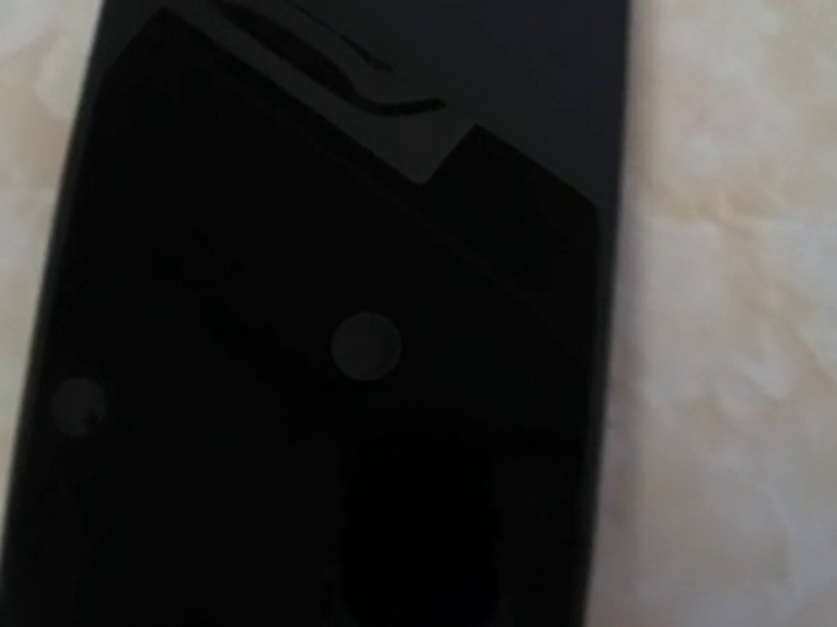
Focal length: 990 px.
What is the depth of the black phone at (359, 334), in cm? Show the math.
Real size ≈ 7.2 cm
Edge pixels: (41, 306), (606, 356)
Size in the image = √((606 − 41)² + (356 − 306)²) = 567 px
Depth = focal length × real size ÷ size in the image = 990 × 7.2 ÷ 567 = 12.6 cm
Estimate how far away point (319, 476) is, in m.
0.117
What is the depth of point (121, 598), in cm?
11.7
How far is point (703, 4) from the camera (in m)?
0.131
